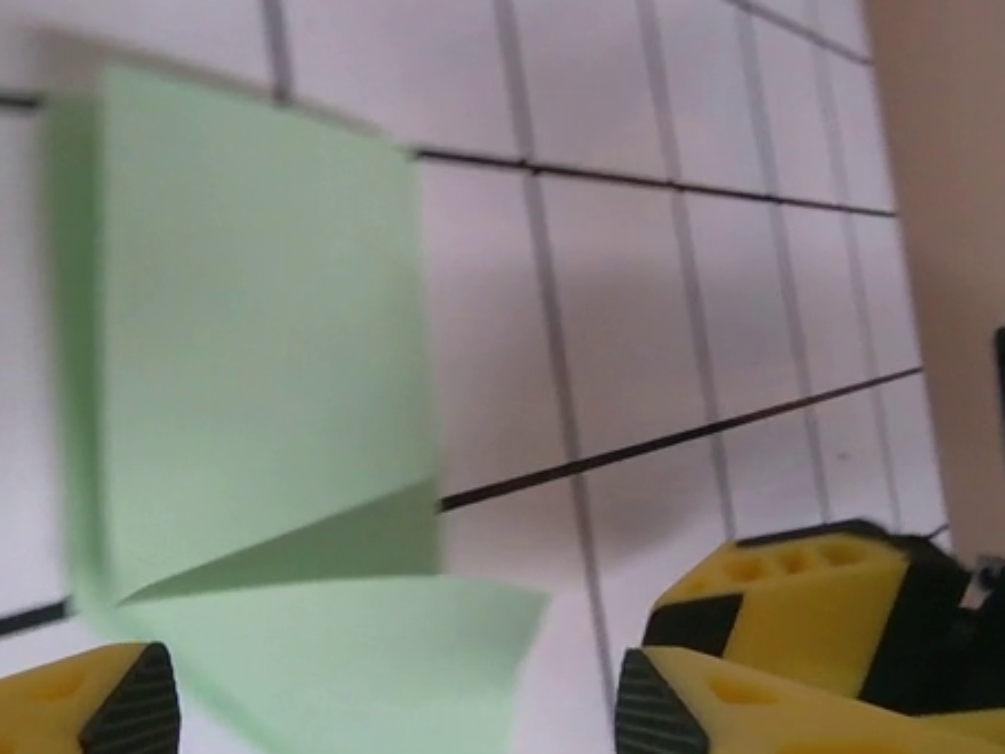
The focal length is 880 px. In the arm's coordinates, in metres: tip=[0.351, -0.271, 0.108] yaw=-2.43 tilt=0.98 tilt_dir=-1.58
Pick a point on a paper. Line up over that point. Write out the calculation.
Paper: at (251, 471)
Going straight down, the gripper lands at: (24, 630)
Offset right in the image ≈ 0.049 m
Offset up in the image ≈ 0.033 m
Image right, in the arm's axes = (cos(yaw), sin(yaw)) = (cos(-2.43), sin(-2.43)) = (-0.757, -0.653)
Image up, in the arm's axes = (-sin(yaw), cos(yaw)) = (0.653, -0.757)
Move = offset right × image right + offset up × image up = 0.049 × (-0.757, -0.653) + 0.033 × (0.653, -0.757) = (-0.016, -0.057) m
Target = tip + move = (0.351, -0.271) + (-0.016, -0.057) = (0.335, -0.328) m
Length of the move = √((-0.016)² + (-0.057)²) = 0.059 m
Already lined up (within 0.02 m)? 0.059 ≥ 0.02, so no
